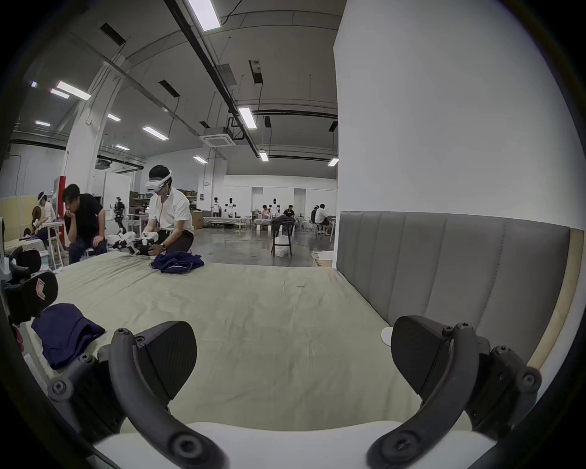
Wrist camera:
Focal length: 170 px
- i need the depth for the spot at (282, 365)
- About 13.4 inches.
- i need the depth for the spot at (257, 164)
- About 327.5 inches.
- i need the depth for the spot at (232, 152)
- About 321.2 inches.
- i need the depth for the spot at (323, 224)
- About 284.8 inches.
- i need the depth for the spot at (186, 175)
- About 326.6 inches.
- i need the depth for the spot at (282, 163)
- About 331.3 inches.
